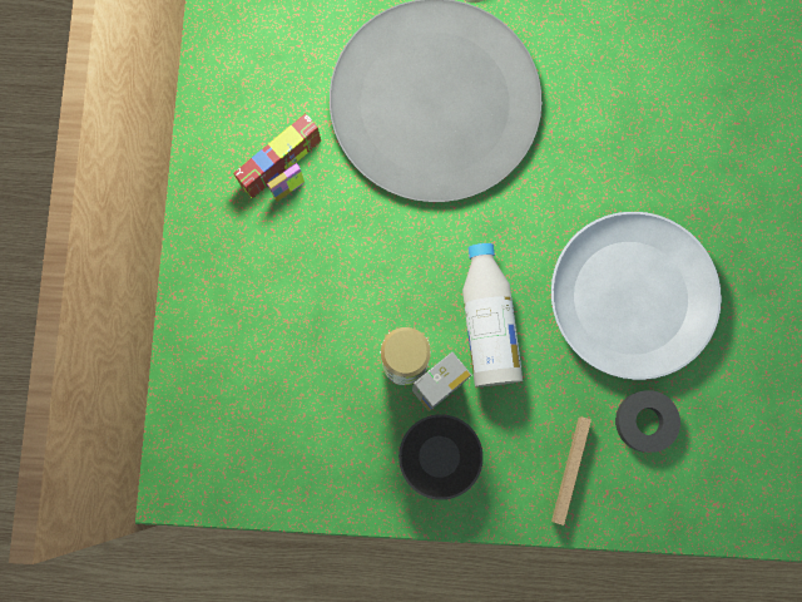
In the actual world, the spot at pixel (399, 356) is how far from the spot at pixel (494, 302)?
15.1 cm

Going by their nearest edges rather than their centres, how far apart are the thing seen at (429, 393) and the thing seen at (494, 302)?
1.1 cm

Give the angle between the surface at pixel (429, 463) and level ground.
1 deg

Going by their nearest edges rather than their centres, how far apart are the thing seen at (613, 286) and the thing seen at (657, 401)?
1.5 cm

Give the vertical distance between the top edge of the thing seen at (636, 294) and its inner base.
2.5 cm

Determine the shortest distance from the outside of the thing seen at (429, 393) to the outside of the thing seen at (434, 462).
0.6 cm

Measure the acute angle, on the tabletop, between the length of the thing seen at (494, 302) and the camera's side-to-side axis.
83 deg

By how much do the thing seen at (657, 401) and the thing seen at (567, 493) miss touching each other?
3.3 cm

